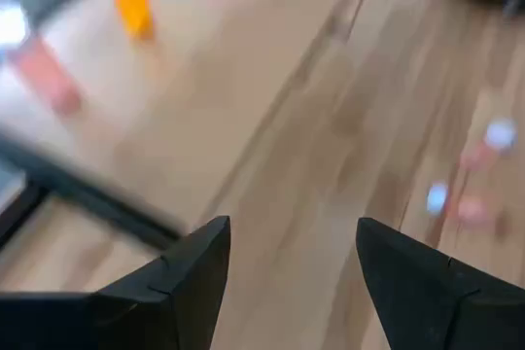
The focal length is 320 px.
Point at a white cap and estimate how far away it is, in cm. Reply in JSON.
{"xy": [2, 23], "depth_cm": 17.3}
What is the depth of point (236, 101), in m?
0.238
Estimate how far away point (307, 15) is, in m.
0.279
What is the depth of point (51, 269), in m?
0.314
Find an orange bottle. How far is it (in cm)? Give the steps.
Position in the image: (136, 18)
Endpoints: (122, 21), (151, 15)
Apparent size = √((151 − 122)² + (21 − 15)²) = 30 px
Real size ≈ 2.2 cm
Depth = focal length × real size / apparent size = 320 × 2.2 / 30 = 23.5 cm
